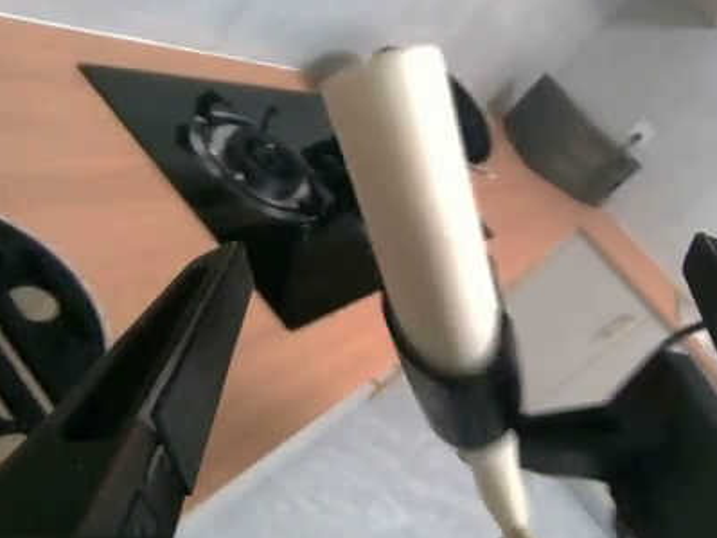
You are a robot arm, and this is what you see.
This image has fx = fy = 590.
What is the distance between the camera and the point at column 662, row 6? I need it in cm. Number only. 163.6
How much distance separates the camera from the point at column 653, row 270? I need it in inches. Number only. 65.3
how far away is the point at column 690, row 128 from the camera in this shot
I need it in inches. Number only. 64.8
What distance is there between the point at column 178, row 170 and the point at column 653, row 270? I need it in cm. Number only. 147.7
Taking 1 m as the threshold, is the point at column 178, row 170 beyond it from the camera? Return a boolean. false
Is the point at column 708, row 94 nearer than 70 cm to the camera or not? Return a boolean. false
